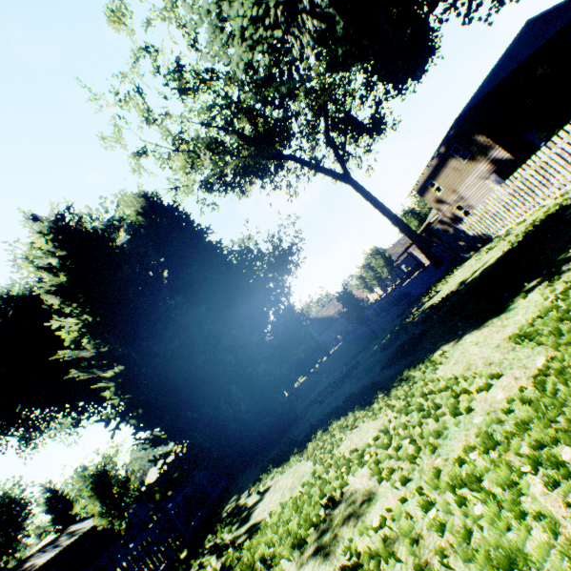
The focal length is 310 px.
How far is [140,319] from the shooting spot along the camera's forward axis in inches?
529

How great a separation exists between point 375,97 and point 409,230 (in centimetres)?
998

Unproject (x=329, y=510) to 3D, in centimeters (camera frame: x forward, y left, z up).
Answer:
(355, -52, -265)

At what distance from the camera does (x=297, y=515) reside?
13.0ft

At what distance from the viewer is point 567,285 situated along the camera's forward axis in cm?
337

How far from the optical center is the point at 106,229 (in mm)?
14590

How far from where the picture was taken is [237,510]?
7.15 m

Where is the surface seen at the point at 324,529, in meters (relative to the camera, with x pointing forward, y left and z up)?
(3.26, -0.42, -2.65)

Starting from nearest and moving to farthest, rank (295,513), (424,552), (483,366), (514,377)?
(424,552)
(514,377)
(483,366)
(295,513)

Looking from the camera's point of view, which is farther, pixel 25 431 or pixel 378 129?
pixel 25 431

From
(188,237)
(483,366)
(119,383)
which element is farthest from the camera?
(188,237)

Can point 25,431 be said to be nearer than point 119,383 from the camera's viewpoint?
No

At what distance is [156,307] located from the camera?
1264 centimetres

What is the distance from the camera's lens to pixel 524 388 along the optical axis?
2593 mm

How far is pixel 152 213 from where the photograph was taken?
29944 mm

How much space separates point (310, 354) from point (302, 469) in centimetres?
2159

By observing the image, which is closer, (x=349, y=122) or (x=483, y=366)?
(x=483, y=366)

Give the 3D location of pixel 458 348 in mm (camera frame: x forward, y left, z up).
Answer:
(4725, -2698, -989)

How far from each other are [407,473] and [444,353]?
2.76m

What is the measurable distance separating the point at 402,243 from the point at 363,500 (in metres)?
75.4

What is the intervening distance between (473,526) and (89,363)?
30.0m

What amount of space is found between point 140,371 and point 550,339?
42.7ft

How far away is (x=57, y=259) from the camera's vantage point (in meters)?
13.7
